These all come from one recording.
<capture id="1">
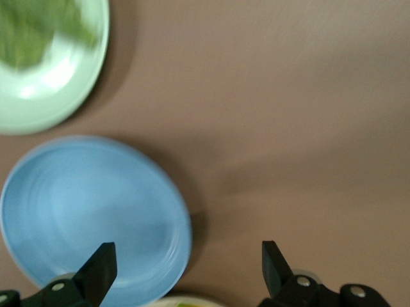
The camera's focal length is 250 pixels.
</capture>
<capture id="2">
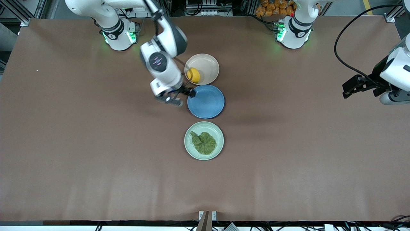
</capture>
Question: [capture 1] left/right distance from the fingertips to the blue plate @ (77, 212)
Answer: Left 13.4 cm.

